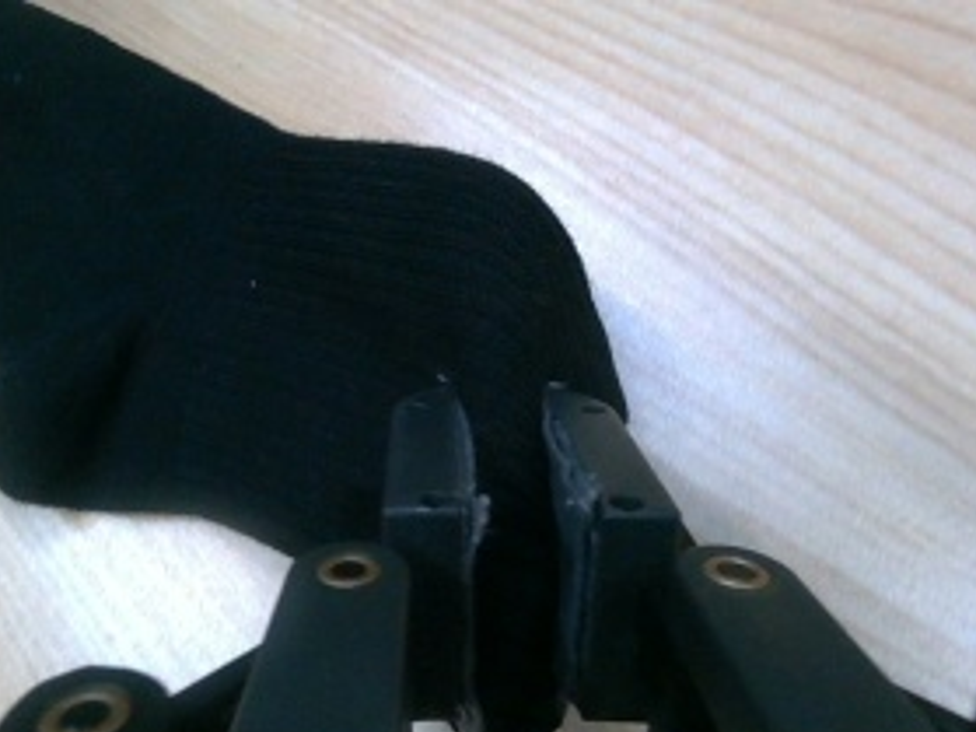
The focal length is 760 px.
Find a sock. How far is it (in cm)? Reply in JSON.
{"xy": [225, 278], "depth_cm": 15.9}
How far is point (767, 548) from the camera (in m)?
0.124
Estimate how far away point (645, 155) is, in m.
0.162
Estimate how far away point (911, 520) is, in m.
0.121
